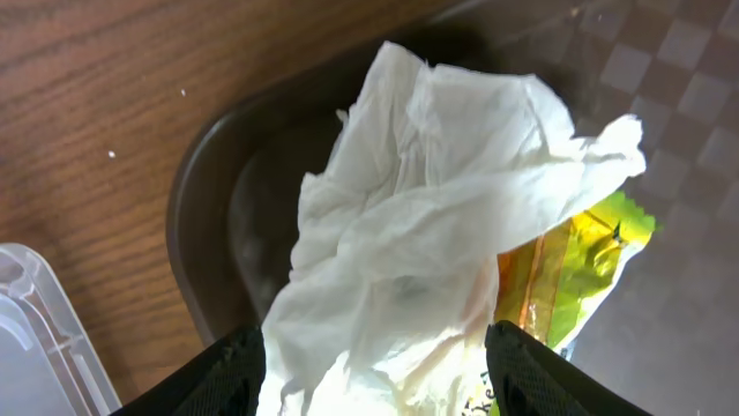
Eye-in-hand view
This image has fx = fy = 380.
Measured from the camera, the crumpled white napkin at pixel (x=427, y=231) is 10 cm away.
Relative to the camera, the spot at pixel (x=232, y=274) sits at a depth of 14 cm.
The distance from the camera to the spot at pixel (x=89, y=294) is 15 cm.
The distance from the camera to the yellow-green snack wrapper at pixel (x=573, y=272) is 10 cm.
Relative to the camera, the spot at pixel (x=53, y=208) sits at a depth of 15 cm.
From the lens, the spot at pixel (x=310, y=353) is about 10 cm away.
